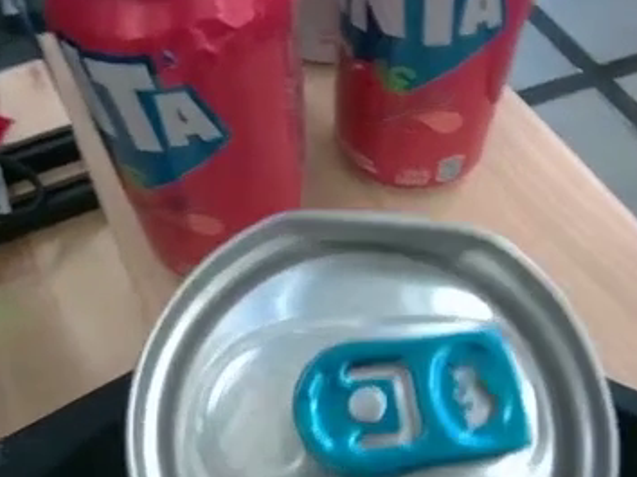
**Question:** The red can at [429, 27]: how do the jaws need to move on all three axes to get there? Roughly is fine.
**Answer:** Right: 3 cm, up: 7 cm and forward: 9 cm.

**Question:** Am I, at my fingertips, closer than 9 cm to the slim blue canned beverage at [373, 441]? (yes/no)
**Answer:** Yes.

